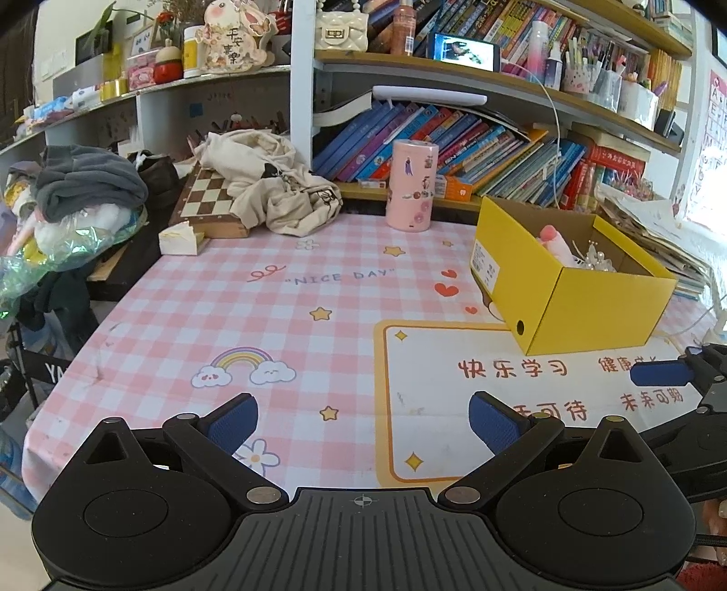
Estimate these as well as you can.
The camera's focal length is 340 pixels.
Operator: How much more distant from the viewpoint is the spot at x=557, y=165 than the tabletop at x=282, y=318 (millimetres)? Reply in plain English.
Robot: The distance from the camera to the spot at x=557, y=165 exceeds that to the tabletop at x=282, y=318 by 273 millimeters.
Operator: Determine whether the spot at x=118, y=175 is positioned at a distance of less than 300 millimeters from the camera. Return a boolean.
Robot: False
Operator: How far is the spot at x=628, y=219 from where the picture was taken (millimetres)? Reply in plain English.
Robot: The camera sees the spot at x=628, y=219 at a depth of 504 millimeters.
Operator: What depth does the camera see the spot at x=414, y=37 at (millimetres)? Reply in plain English.
Robot: The range from the camera to the spot at x=414, y=37 is 523 millimeters.
Operator: Judging by depth only, is the spot at x=141, y=67 nearer to the viewer than the spot at x=574, y=295? Return a boolean.
Robot: False
Operator: The spot at x=415, y=117 — depth (millimetres)? Reply in plain English.
Robot: The spot at x=415, y=117 has a depth from the camera of 628 millimeters.
